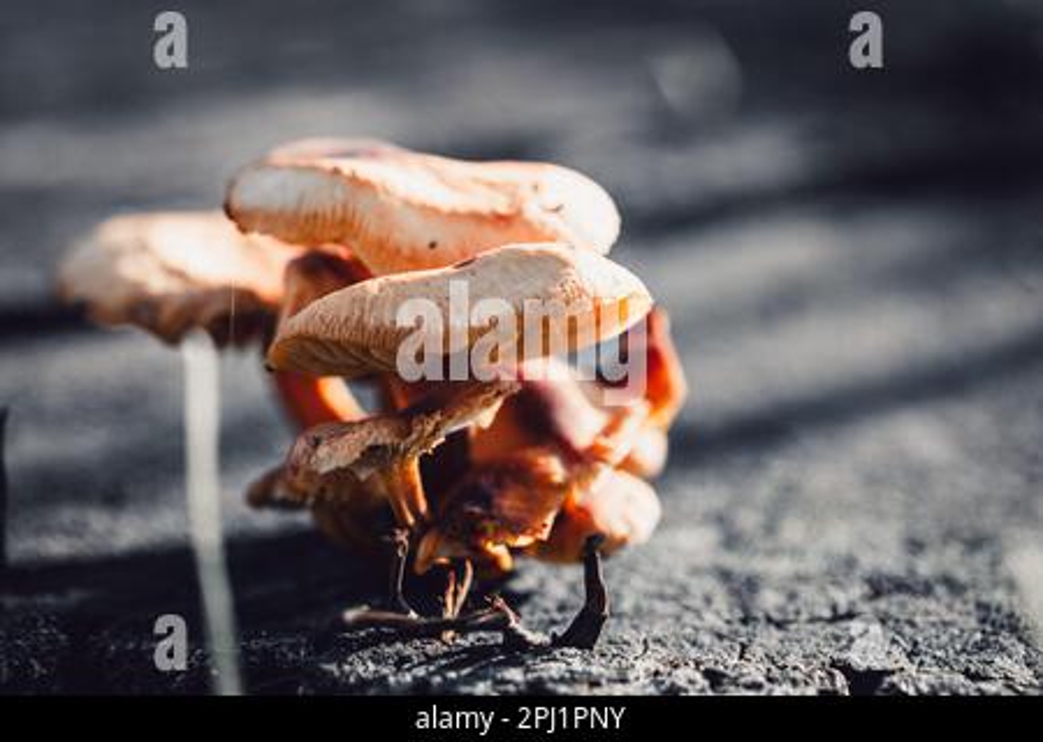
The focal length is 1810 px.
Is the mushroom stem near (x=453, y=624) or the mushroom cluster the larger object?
The mushroom cluster.
